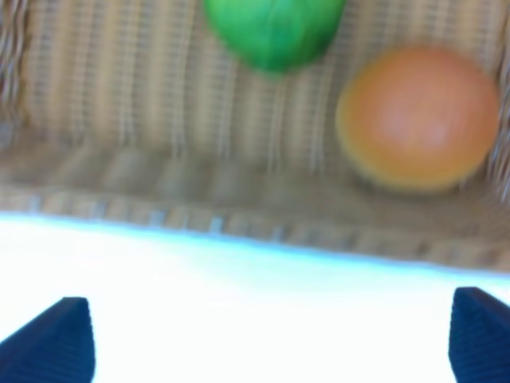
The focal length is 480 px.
[request] which direction should the robot hand go, and how much, to face the green fruit at [276, 35] straight on
Measure in m. Just the number. Positive means right and up.
[reply] [0.005, 0.059]
[request] Along the approach axis, how far is the green fruit at [276, 35] ahead of the jaws? Measure in m. Just the number.
[reply] 0.102
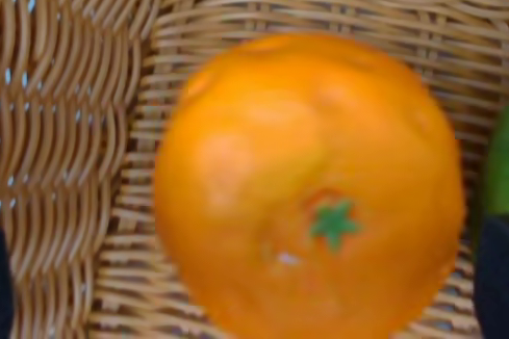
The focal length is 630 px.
[request] which direction should the robot hand go, and how much, to face the orange at [310, 206] straight on
Measure in m. Just the number. Positive means right and up.
[reply] [0.014, 0.002]
[request] Along the approach axis, how far is the orange at [310, 206] ahead of the jaws? Measure in m. Just the number.
[reply] 0.014
